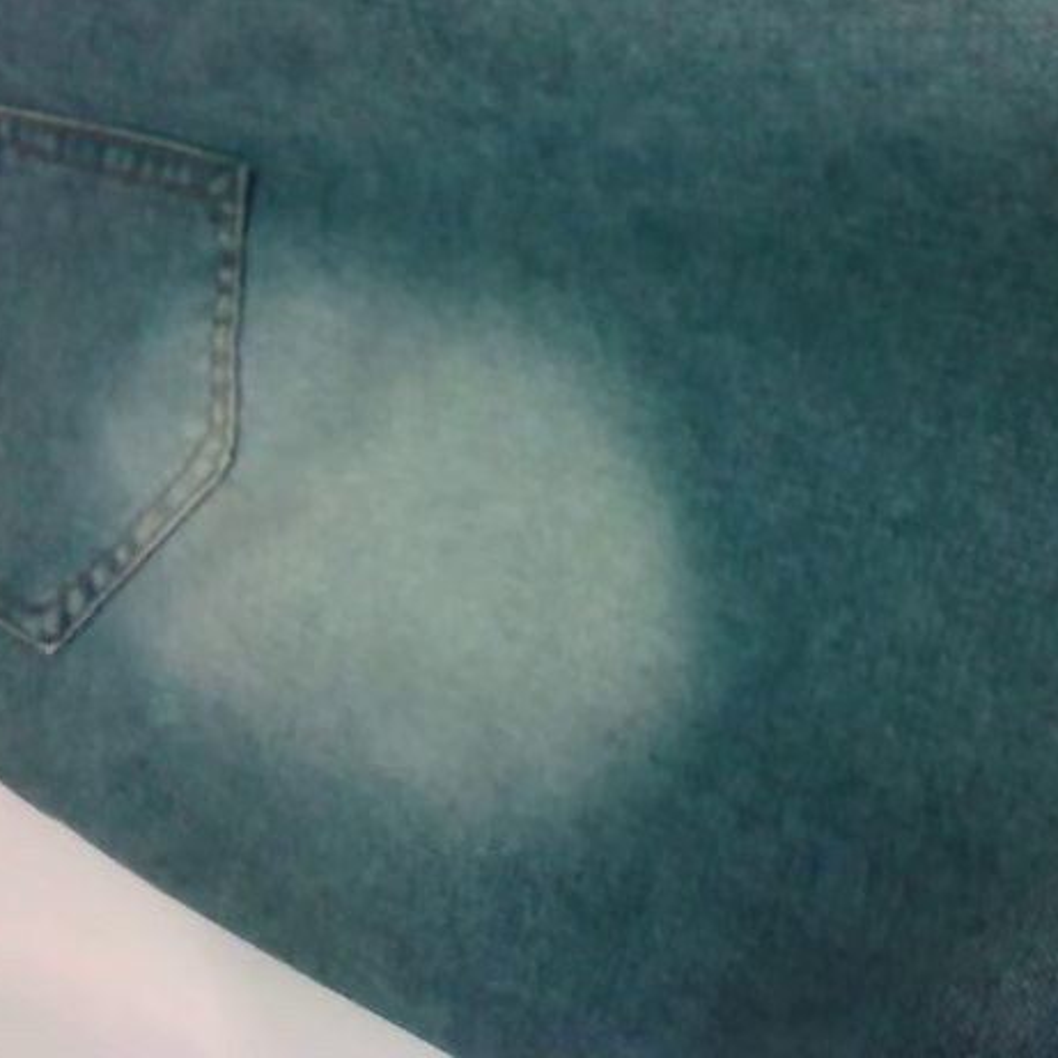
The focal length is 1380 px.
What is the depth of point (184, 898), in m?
0.28
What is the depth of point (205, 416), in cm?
29.5
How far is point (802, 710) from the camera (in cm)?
21.7
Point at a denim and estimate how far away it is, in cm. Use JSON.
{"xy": [657, 501], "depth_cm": 23.7}
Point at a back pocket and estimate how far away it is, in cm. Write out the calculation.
Location: (76, 294)
Opposite edges: (60, 644), (85, 121)
Size in the image = sqrt((85 - 60)^2 + (644 - 121)^2) = 524 px
Real size: about 12.3 cm
Depth = focal length * real size / size in the image = 1380 * 12.3 / 524 = 32.4 cm
